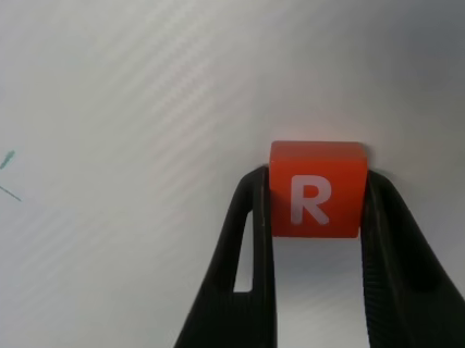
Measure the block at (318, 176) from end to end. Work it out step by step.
Real span ~ 3.1 cm
Endpoints: (318, 141), (318, 237)
Span in pixels = 237 - 141 = 96 px
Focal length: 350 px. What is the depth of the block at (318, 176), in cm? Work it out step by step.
Distance = focal length * real span / span in pixels = 350 * 3.1 / 96 = 11.3 cm
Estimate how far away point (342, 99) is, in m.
0.108
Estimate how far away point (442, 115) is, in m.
0.110
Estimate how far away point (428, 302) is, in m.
0.072
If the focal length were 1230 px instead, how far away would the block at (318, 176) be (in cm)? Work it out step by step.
Distance = focal length * real span / span in pixels = 1230 * 3.1 / 96 = 39.7 cm
